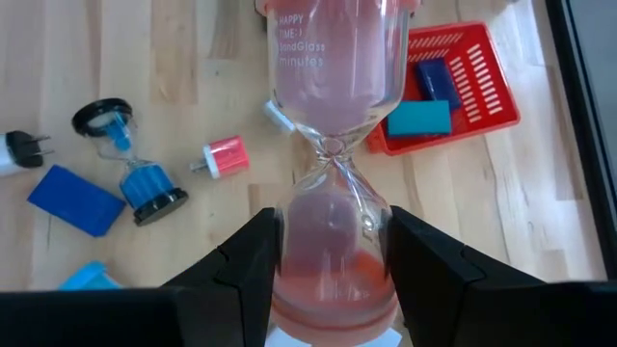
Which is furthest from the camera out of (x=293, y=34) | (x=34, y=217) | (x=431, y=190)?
(x=431, y=190)

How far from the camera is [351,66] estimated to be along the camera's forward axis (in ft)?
0.275

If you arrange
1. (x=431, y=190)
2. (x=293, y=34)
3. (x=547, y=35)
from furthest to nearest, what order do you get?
1. (x=547, y=35)
2. (x=431, y=190)
3. (x=293, y=34)

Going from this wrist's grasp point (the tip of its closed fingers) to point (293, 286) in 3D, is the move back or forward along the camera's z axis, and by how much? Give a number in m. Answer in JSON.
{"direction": "back", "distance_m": 0.019}

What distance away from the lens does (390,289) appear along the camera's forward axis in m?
0.094

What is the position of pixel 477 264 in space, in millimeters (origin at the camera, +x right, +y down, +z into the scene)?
(36, 20, 66)

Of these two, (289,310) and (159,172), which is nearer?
(289,310)

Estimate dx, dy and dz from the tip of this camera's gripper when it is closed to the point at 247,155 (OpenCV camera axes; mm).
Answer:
(-68, -33, 196)

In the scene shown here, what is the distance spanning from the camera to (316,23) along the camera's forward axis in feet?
0.271

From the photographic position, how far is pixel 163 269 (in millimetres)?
274

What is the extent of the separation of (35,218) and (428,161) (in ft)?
1.225

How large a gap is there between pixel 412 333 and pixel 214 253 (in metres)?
0.058

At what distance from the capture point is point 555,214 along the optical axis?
0.365m

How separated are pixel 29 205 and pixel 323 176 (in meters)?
0.294

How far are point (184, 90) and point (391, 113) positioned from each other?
0.208m

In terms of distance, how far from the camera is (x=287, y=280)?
0.299ft

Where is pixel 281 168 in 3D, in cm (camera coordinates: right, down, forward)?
(-2.4, -0.3, 31.0)

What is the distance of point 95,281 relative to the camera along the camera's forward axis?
239 mm

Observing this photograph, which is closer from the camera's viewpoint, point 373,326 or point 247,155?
point 373,326

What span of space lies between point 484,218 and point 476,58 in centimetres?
17.3

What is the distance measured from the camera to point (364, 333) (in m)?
0.091

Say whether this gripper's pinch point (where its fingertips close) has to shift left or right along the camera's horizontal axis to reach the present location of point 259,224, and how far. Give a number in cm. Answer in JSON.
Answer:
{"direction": "left", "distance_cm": 2.4}

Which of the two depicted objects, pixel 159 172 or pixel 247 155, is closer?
pixel 159 172

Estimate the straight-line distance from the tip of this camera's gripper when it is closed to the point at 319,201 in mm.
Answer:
23

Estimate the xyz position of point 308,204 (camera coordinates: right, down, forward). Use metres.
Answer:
(0.001, 0.010, 0.091)

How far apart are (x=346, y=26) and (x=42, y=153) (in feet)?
0.998

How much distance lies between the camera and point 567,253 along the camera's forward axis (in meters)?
0.359
